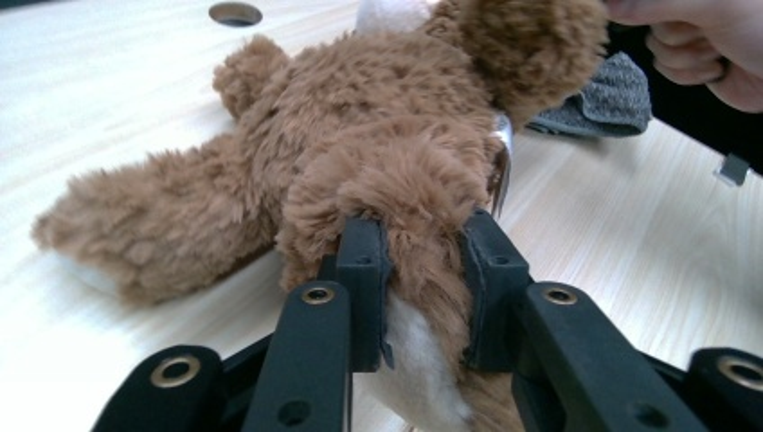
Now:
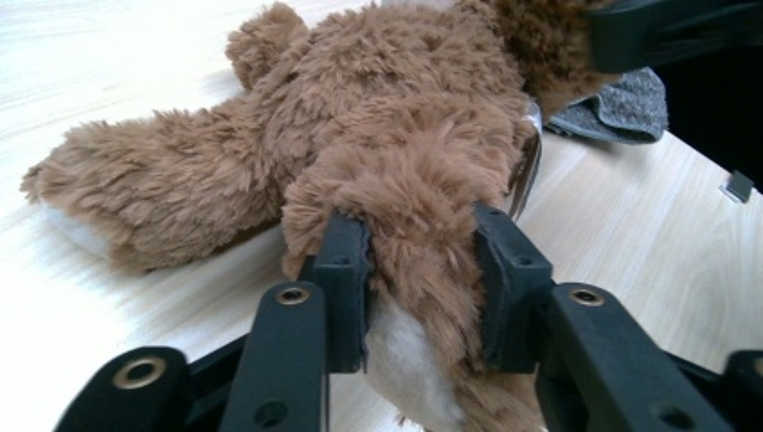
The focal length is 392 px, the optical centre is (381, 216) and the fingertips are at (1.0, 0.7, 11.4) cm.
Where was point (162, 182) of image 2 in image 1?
[161, 222]
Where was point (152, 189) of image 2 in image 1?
[152, 230]
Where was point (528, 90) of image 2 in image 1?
[497, 105]
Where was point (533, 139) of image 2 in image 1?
[502, 153]
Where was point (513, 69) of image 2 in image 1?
[480, 87]
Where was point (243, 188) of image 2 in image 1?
[236, 219]
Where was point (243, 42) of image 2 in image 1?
[227, 75]
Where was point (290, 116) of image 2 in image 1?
[274, 149]
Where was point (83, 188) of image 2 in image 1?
[89, 234]
